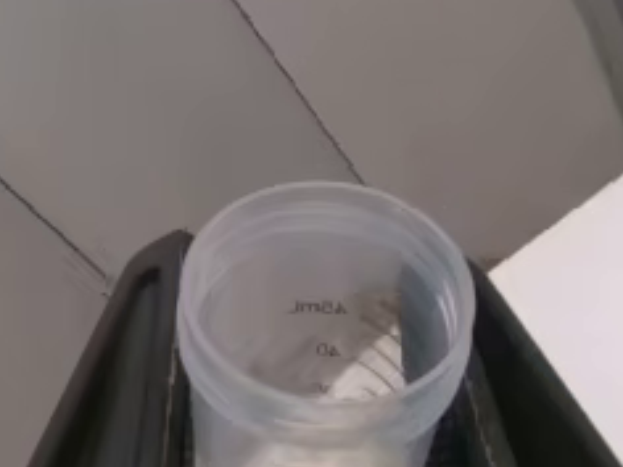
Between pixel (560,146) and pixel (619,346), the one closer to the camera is pixel (619,346).
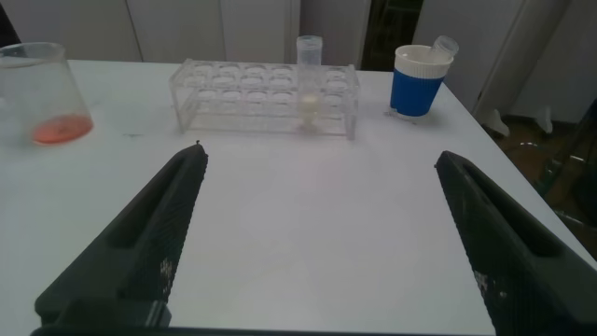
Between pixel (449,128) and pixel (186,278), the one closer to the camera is pixel (186,278).
